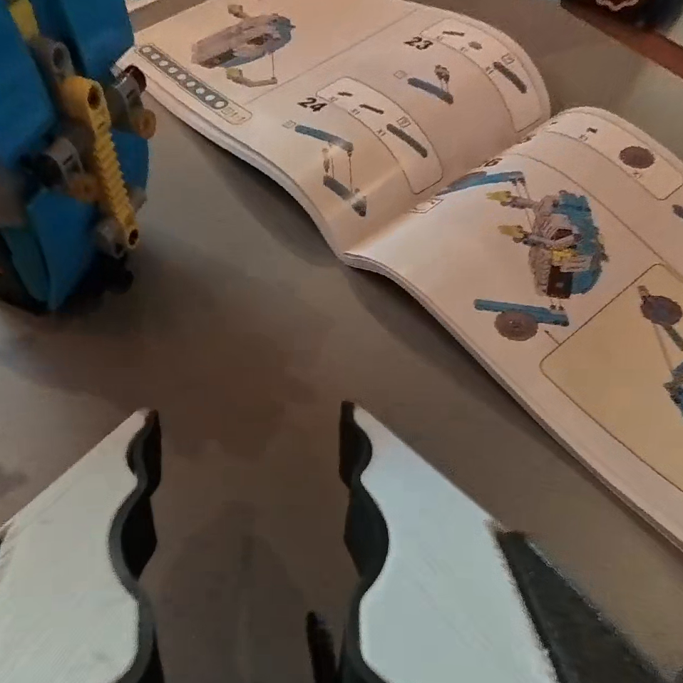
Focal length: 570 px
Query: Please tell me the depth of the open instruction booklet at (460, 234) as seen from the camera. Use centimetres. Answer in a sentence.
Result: The open instruction booklet at (460, 234) has a depth from the camera of 23.9 cm.
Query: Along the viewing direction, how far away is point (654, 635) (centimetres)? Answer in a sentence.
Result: The distance between the camera and point (654, 635) comes out to 16.5 cm.
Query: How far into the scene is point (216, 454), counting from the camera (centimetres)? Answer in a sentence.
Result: The distance from the camera to point (216, 454) is 18.6 cm.
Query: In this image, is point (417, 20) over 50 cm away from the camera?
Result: nope
